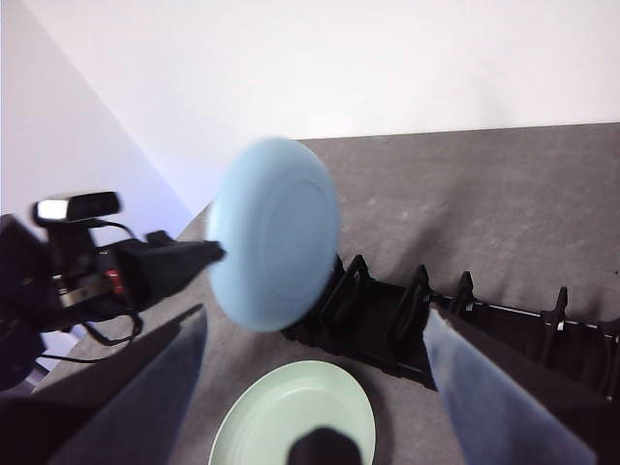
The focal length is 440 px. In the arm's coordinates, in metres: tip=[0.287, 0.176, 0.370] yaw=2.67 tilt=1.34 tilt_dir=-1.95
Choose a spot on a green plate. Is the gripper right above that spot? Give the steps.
Green plate: at (291, 417)
Where the gripper would land: below the picture
Offset right in the picture ≈ -0.164 m
Offset up in the picture ≈ 0.204 m
Picture right, in the arm's axes = (cos(yaw), sin(yaw)) = (cos(2.67), sin(2.67)) = (-0.891, 0.454)
Picture up, in the arm's axes = (-sin(yaw), cos(yaw)) = (-0.454, -0.891)
Move = offset right × picture right + offset up × picture up = -0.164 × (-0.891, 0.454) + 0.204 × (-0.454, -0.891) = (0.054, -0.256) m
New position = tip + move = (0.287, 0.176) + (0.054, -0.256) = (0.341, -0.080) m
Distance to move = √(0.054² + (-0.256)²) = 0.262 m
Lined up (within 0.02 m)? 0.262 ≥ 0.02, so no
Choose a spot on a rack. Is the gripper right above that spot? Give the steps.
Rack: at (387, 329)
Where the gripper would land: below the picture
Offset right in the picture ≈ -0.022 m
Offset up in the picture ≈ 0.244 m
Picture right, in the arm's axes = (cos(yaw), sin(yaw)) = (cos(2.67), sin(2.67)) = (-0.891, 0.454)
Picture up, in the arm's axes = (-sin(yaw), cos(yaw)) = (-0.454, -0.891)
Move = offset right × picture right + offset up × picture up = -0.022 × (-0.891, 0.454) + 0.244 × (-0.454, -0.891) = (-0.091, -0.227) m
New position = tip + move = (0.287, 0.176) + (-0.091, -0.227) = (0.196, -0.051) m
Distance to move = √((-0.091)² + (-0.227)²) = 0.245 m
Lined up (within 0.02 m)? 0.245 ≥ 0.02, so no
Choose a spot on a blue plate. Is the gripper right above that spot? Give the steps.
Blue plate: at (276, 233)
Where the gripper would land: below the picture
Offset right in the picture ≈ -0.085 m
Offset up in the picture ≈ 0.235 m
Picture right, in the arm's axes = (cos(yaw), sin(yaw)) = (cos(2.67), sin(2.67)) = (-0.891, 0.454)
Picture up, in the arm's axes = (-sin(yaw), cos(yaw)) = (-0.454, -0.891)
Move = offset right × picture right + offset up × picture up = -0.085 × (-0.891, 0.454) + 0.235 × (-0.454, -0.891) = (-0.031, -0.248) m
New position = tip + move = (0.287, 0.176) + (-0.031, -0.248) = (0.256, -0.072) m
Distance to move = √((-0.031)² + (-0.248)²) = 0.250 m
Lined up (within 0.02 m)? 0.250 ≥ 0.02, so no
